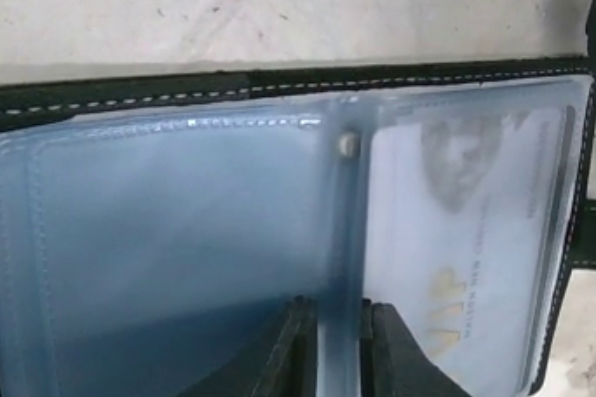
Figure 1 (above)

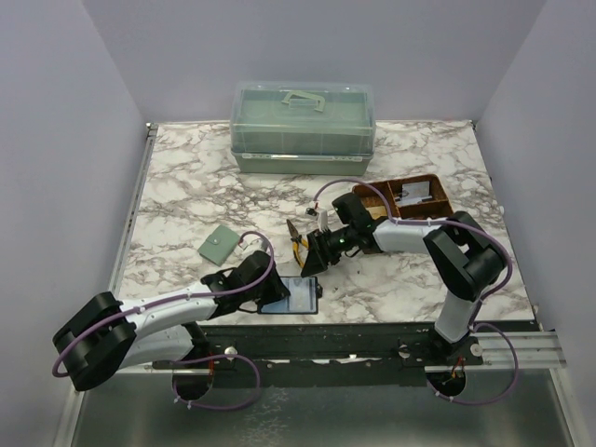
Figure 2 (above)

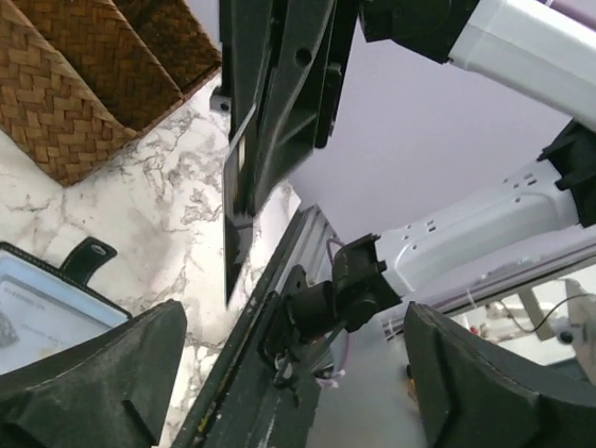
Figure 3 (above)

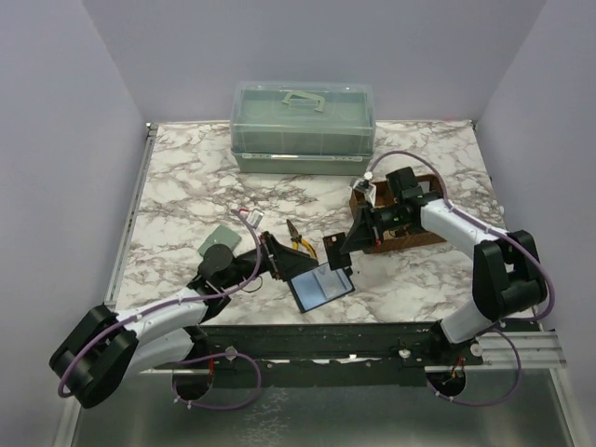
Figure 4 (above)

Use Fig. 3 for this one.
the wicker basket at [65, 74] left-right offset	Left by 152 millimeters
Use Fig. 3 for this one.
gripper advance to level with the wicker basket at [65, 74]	180 millimeters
